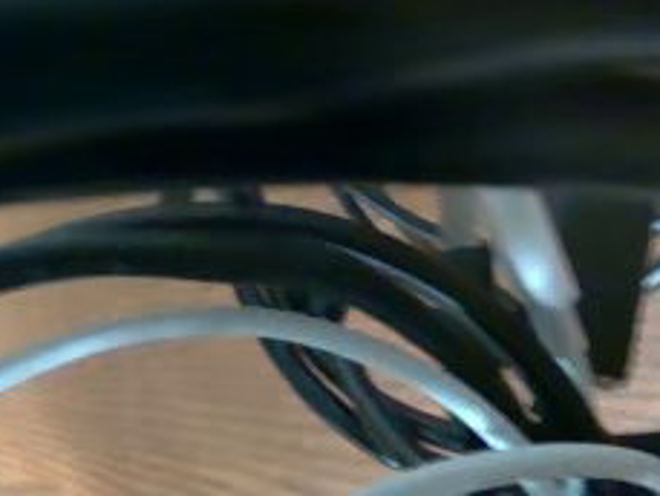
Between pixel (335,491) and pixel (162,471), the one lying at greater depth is pixel (162,471).
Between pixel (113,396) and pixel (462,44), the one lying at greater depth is pixel (113,396).
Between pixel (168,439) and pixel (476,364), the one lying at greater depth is pixel (168,439).
